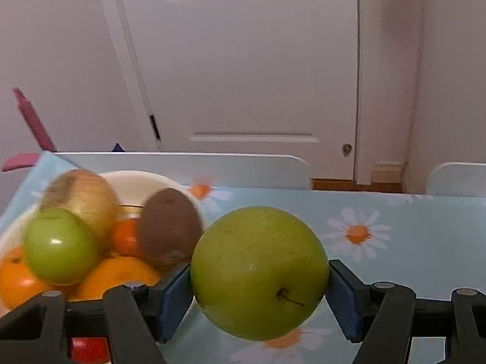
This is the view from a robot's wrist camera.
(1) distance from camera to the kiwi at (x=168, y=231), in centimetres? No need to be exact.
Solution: ~24 centimetres
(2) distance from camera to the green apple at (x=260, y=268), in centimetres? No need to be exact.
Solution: ~12 centimetres
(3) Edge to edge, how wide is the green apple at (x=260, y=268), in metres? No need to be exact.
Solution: ~0.05 metres
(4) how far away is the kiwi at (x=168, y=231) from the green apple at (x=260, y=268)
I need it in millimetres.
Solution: ~132 millimetres
